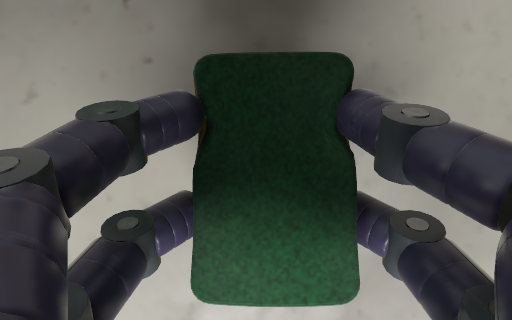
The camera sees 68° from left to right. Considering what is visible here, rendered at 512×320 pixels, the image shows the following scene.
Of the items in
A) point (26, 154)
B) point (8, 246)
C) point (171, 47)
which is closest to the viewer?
point (8, 246)

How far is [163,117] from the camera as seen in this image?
127mm

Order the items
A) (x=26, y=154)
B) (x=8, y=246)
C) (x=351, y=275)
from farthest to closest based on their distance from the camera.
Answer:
(x=351, y=275) → (x=26, y=154) → (x=8, y=246)

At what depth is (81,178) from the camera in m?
0.096

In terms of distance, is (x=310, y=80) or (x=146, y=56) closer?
(x=310, y=80)

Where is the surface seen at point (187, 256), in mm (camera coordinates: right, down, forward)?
(-42, 59, 235)

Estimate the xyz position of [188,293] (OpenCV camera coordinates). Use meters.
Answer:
(-0.042, 0.083, 0.237)

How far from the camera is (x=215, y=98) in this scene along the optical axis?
140 mm

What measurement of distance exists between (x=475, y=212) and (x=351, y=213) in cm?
5.3

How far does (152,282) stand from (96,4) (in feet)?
0.557

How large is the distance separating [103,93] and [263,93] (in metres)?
0.129

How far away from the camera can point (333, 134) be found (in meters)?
0.139

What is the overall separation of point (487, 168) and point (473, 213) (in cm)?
1.2

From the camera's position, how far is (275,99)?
14.1 centimetres

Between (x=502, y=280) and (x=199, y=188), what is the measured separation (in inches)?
3.96

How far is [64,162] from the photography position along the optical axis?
9.4cm

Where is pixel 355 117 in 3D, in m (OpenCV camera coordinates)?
(0.033, -0.014, 0.128)

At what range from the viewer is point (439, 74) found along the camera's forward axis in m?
0.222

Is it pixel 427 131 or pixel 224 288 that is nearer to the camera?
pixel 427 131

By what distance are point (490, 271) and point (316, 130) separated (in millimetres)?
169

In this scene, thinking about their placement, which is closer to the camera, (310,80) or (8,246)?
(8,246)

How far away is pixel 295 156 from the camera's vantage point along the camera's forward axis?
14.1 cm

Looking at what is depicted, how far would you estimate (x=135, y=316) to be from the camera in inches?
9.41
